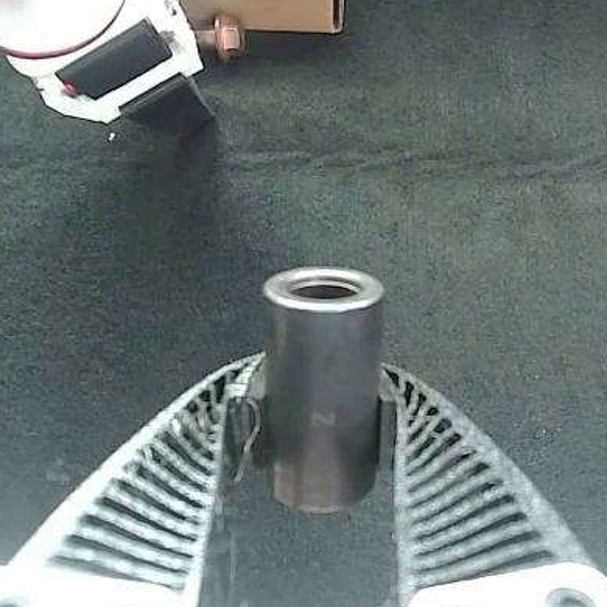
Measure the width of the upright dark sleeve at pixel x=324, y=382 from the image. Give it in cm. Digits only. 1.9
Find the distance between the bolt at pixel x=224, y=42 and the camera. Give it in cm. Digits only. 29.6
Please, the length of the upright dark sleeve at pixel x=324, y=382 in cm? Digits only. 4.2
